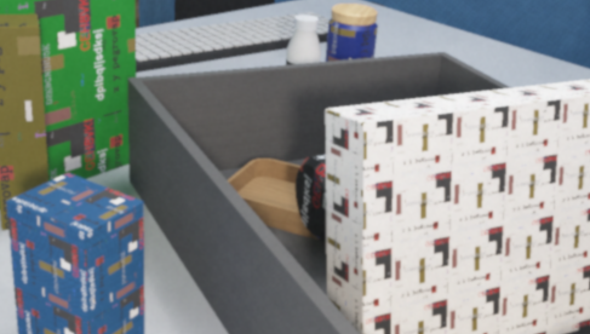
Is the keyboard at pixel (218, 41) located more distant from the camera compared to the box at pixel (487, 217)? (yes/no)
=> Yes.
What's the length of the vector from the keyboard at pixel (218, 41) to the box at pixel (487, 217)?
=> Approx. 81.1 centimeters.
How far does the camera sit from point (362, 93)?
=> Approx. 101.0 centimeters.
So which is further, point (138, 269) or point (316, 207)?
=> Point (316, 207).
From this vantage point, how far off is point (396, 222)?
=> Approx. 60.2 centimeters.
